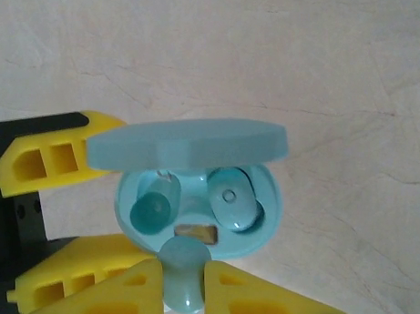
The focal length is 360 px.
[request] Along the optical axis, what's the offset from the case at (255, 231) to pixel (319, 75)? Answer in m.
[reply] 0.172 meters
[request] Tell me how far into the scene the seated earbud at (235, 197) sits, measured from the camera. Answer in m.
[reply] 0.118 meters
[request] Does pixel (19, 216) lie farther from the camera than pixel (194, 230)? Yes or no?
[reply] yes
